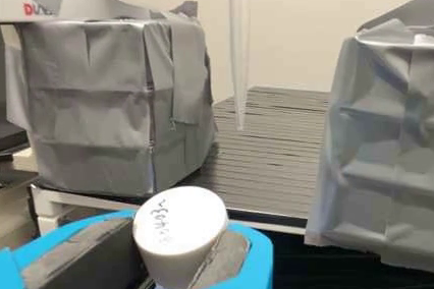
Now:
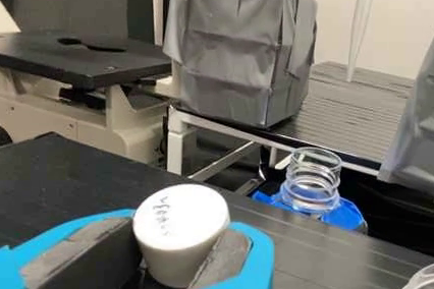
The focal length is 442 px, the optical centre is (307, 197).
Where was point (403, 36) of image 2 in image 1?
[329, 49]
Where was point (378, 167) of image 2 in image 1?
[304, 224]
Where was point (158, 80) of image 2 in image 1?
[15, 154]
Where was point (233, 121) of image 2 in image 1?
[113, 194]
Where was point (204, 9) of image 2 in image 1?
[44, 59]
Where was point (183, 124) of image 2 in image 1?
[55, 205]
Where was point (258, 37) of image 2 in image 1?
[121, 85]
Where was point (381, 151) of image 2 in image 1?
[310, 200]
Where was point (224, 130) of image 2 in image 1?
[106, 206]
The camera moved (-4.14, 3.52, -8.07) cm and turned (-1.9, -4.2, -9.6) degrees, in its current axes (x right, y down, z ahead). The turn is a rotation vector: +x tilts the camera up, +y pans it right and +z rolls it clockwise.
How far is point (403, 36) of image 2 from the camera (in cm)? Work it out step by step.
In image 1: (329, 49)
Lens distortion: small
Without the rotation = (329, 49) rotated by (1.9, 4.2, 9.6) degrees = (388, 40)
Shift in x = 388 - 403 = -15 px
Pixels from centre = 388 - 307 = 81 px
Depth = (focal length * move right - pixels from centre * move ahead) / shift = (442 * (-4.14) - 81 * (-8.07)) / (-15) = (-1829.88 - (-653.67)) / (-15) = -1176.21 / (-15) = 78.4 cm
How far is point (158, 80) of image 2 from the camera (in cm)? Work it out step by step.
In image 1: (15, 154)
Lens distortion: too large to triangulate
Depth by eye ~ 43.3 cm
